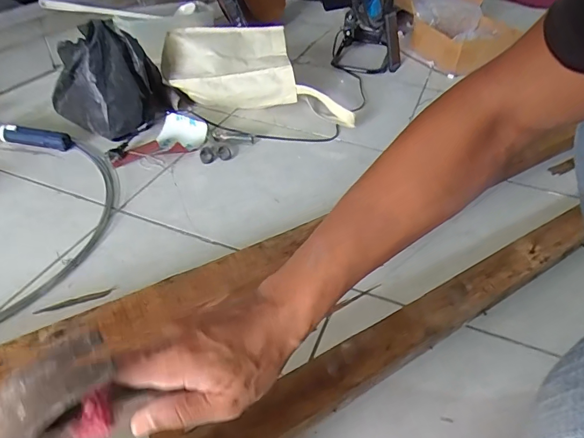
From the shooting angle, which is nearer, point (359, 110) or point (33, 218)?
point (33, 218)

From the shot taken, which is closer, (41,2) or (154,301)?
(154,301)

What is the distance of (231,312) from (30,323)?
378 mm

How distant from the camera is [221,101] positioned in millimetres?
967

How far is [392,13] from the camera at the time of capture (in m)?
1.241

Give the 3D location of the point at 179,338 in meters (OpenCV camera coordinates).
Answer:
(-0.076, 0.081, 0.283)

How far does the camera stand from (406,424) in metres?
0.457

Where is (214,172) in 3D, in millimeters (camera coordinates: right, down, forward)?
(-151, -92, 821)

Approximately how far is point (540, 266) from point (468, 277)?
11.7 cm

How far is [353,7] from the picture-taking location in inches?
45.51

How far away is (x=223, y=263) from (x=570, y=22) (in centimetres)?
40.3

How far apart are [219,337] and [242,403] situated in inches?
1.84

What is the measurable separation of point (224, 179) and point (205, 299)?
369mm

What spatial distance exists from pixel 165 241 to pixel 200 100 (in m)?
0.446

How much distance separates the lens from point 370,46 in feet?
4.327

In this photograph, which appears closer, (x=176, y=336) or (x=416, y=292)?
(x=176, y=336)

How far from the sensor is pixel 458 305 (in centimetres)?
49.9

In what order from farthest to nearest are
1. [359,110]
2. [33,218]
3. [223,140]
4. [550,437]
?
[359,110] → [223,140] → [33,218] → [550,437]

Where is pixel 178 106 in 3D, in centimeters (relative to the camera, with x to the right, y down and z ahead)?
(-26.7, -26.5, 98.3)

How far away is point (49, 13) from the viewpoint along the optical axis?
1020mm

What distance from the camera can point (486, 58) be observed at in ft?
4.169

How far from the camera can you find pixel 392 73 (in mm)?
1226

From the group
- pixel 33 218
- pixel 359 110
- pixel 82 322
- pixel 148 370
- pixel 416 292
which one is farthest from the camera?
pixel 359 110
